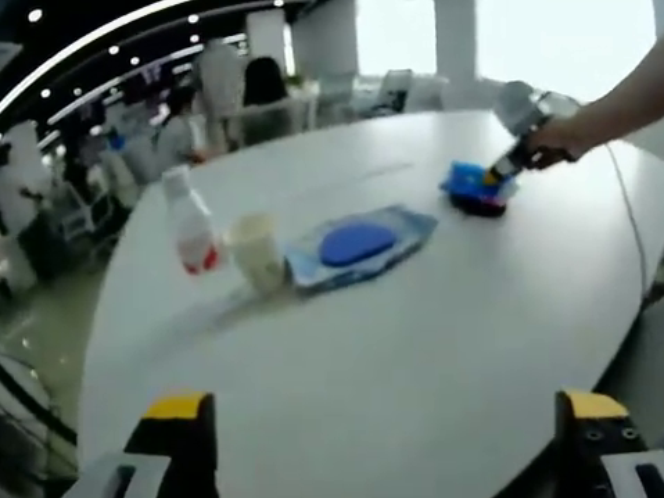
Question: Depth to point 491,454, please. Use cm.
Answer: In camera coordinates, point 491,454 has a depth of 15.6 centimetres.

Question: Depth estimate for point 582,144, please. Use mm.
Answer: From the viewpoint of this photo, point 582,144 is 258 millimetres away.

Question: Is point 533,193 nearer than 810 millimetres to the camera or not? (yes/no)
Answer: Yes

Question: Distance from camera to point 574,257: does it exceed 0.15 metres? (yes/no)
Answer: Yes

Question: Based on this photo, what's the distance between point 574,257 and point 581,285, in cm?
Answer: distance from point 574,257 to point 581,285 is roughly 6.3 centimetres

